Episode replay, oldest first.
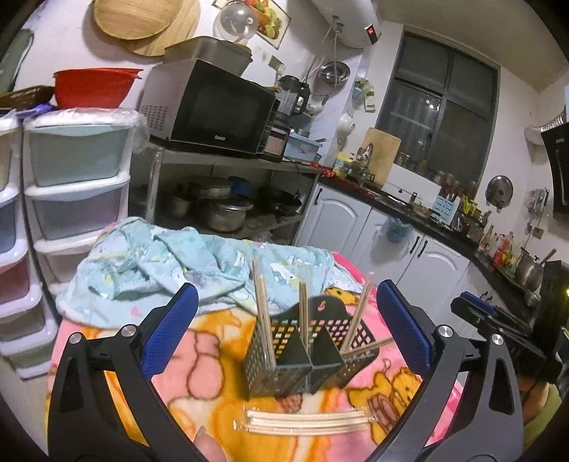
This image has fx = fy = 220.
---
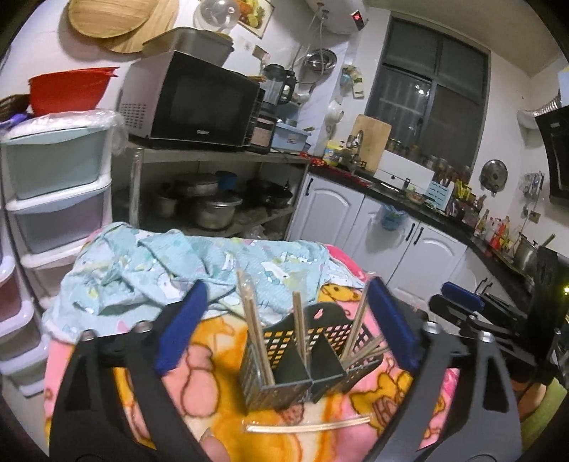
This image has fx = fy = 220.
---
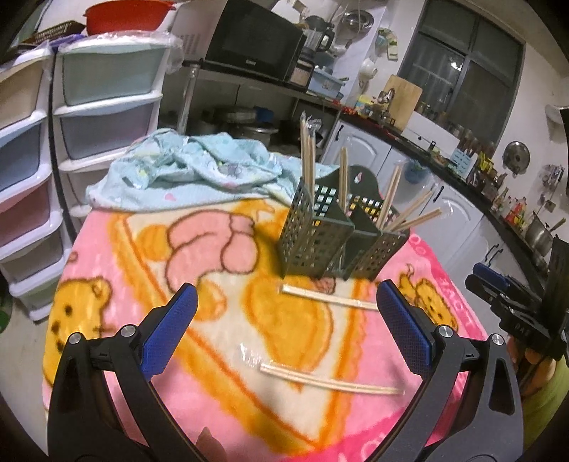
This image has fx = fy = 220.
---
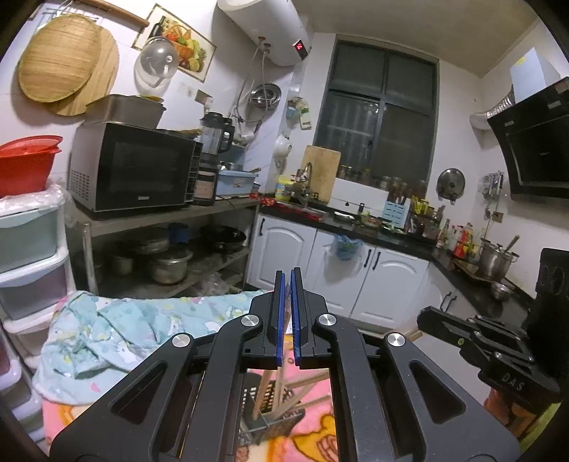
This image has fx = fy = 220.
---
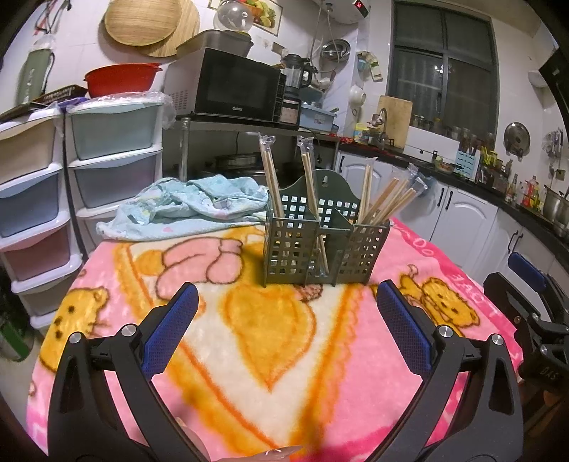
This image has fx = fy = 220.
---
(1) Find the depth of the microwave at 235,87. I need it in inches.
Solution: Approximately 27.4 in.
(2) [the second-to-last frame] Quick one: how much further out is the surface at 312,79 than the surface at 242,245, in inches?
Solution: Approximately 9.5 in.
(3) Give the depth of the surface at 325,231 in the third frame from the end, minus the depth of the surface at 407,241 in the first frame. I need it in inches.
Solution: -40.1 in.
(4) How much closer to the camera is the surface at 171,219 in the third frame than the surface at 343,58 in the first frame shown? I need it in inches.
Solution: 44.6 in.
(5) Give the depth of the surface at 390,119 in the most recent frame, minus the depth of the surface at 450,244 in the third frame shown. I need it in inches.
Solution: 15.8 in.
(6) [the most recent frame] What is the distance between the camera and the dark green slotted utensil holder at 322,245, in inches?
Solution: Approximately 12.2 in.
